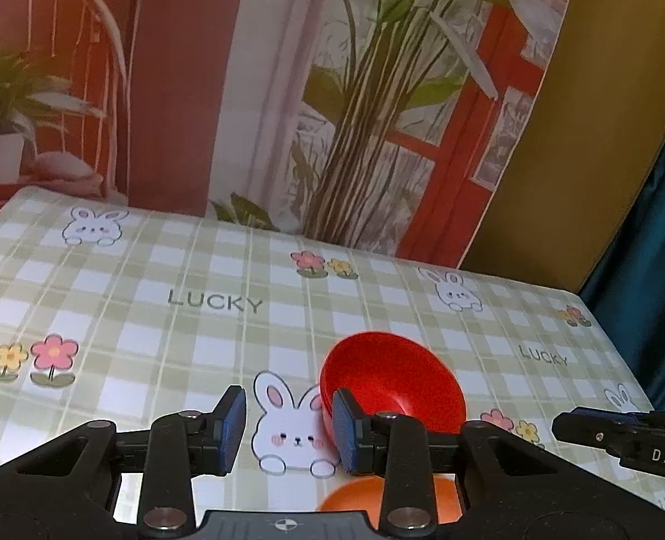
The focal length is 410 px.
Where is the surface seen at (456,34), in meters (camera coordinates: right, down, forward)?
(0.154, -0.280, 0.420)

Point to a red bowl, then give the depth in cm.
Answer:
(399, 378), 34.0 cm

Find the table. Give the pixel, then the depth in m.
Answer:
[128, 300], 0.351 m

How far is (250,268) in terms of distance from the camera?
0.448 m

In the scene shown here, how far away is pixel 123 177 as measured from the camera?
0.492 meters

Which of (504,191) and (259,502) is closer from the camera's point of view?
(259,502)

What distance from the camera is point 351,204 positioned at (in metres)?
0.569

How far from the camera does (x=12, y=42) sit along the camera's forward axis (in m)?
0.311

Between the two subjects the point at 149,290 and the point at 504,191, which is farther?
the point at 504,191

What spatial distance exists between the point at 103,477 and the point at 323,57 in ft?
1.512

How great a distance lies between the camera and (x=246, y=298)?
40.6 cm

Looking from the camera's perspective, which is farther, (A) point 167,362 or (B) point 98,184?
(B) point 98,184

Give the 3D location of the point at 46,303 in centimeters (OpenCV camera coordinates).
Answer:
(-25.8, 2.7, 31.1)

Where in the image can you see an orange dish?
[361,499]

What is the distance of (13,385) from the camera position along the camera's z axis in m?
0.237

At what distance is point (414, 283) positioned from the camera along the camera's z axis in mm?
532

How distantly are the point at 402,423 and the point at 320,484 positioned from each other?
0.687ft

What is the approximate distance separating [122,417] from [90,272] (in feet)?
0.567

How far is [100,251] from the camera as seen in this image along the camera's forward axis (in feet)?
1.286
